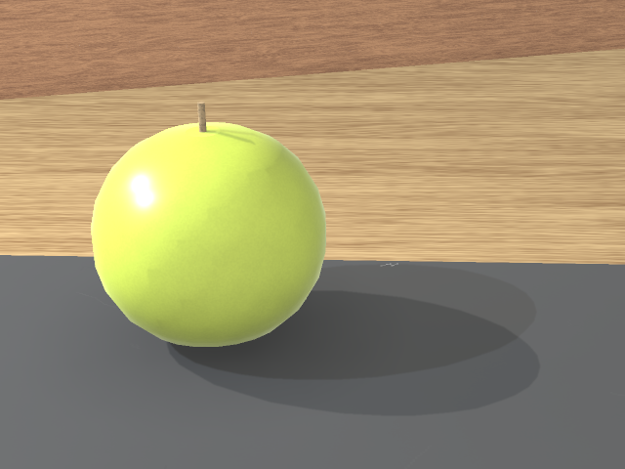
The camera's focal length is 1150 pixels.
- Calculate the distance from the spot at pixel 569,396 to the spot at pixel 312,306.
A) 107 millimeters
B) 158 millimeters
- A)
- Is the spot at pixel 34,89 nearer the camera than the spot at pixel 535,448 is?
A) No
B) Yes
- A)
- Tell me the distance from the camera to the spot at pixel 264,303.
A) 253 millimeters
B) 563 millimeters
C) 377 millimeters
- C)
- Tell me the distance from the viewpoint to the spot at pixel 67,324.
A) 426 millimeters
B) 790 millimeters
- A)
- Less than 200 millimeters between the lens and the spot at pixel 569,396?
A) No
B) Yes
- A)
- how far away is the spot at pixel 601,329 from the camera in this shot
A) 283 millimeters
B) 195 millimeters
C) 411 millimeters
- C)
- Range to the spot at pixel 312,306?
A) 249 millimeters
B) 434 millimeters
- B)
